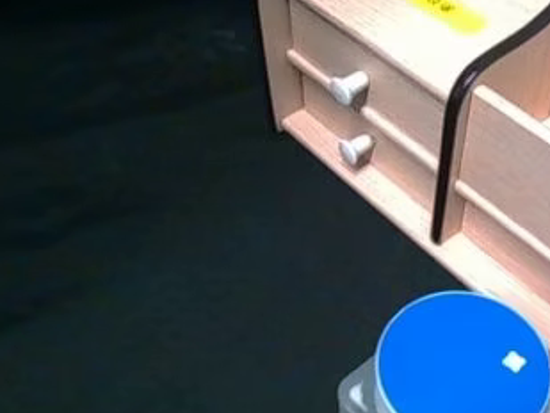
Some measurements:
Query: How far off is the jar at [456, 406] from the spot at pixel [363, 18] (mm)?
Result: about 157 mm
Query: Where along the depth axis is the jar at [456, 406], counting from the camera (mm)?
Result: about 197 mm
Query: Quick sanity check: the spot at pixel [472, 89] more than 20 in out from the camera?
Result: no
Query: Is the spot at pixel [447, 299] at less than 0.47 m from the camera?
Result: yes
